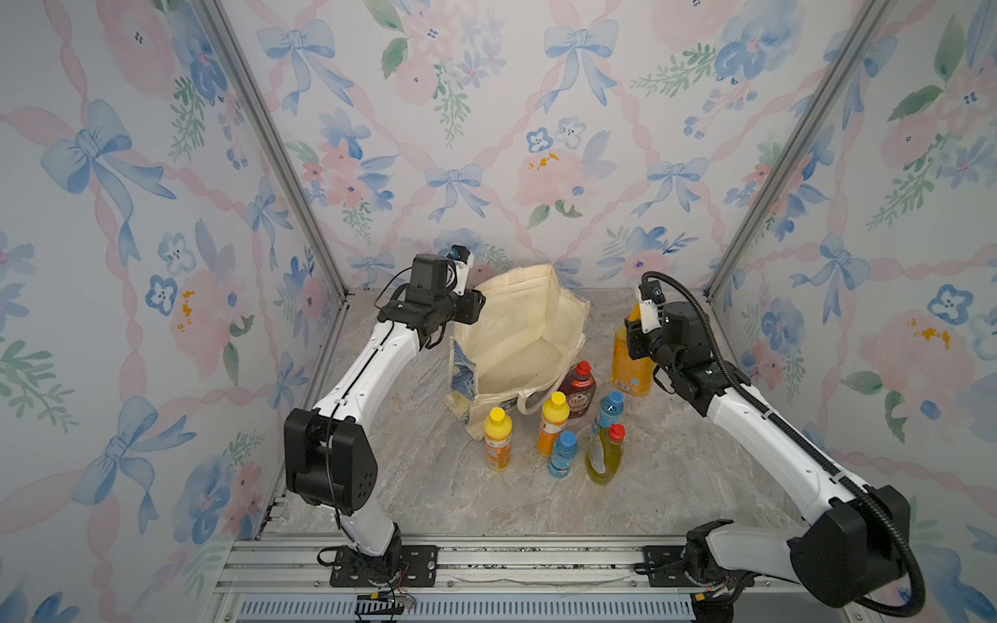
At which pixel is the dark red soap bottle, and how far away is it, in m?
(579, 391), 0.872 m
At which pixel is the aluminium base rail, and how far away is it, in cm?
(483, 579), 74.9 cm
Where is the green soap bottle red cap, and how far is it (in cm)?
(604, 455), 78.2 cm
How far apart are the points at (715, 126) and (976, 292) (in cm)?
56.1
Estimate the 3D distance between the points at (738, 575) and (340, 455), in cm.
77.8
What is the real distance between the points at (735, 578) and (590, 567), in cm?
27.4
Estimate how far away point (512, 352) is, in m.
1.058
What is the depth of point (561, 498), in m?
0.845
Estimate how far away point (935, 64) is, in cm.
62.5
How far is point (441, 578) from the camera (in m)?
0.747
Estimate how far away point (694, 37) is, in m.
0.768
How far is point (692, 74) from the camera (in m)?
0.811
